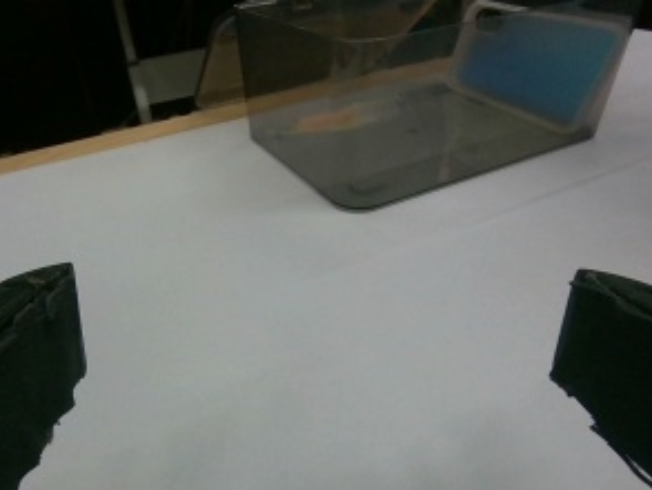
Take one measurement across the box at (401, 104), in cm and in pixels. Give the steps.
Actual size ≈ 25.4 cm
Opposite edges: (248, 104), (604, 104)
Size in pixels = 604 - 248 = 356 px
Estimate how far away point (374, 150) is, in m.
0.27
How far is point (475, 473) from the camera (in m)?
0.16
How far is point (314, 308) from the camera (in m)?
0.23
